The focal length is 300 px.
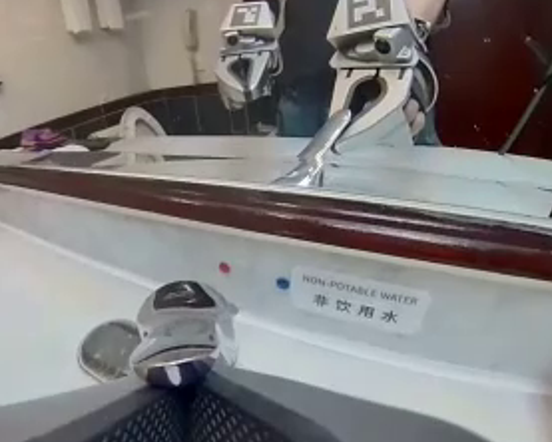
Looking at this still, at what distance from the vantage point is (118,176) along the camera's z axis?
261 mm

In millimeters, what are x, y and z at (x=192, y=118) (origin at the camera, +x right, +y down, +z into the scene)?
(-515, -662, 1806)

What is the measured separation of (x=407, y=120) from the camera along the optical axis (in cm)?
30.5

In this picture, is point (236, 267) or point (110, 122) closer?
point (236, 267)

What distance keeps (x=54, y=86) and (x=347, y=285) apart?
5.263 ft

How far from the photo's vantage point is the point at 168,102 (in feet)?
5.806

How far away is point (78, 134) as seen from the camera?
1.307 meters

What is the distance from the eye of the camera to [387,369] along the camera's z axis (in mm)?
235

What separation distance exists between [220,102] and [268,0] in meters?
1.206

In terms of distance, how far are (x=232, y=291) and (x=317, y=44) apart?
0.621 meters

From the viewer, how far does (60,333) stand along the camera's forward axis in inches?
9.72

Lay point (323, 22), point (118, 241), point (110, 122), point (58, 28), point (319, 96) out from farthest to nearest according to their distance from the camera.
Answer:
point (110, 122) > point (58, 28) > point (319, 96) > point (323, 22) > point (118, 241)

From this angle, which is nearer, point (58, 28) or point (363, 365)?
point (363, 365)

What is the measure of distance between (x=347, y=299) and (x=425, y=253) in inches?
2.69

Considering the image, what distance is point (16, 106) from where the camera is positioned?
3.190ft

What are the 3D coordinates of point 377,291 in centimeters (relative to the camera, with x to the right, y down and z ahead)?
(7.3, 5.0, 21.8)

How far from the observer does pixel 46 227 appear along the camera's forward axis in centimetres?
36.1

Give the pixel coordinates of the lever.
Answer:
(172, 335)
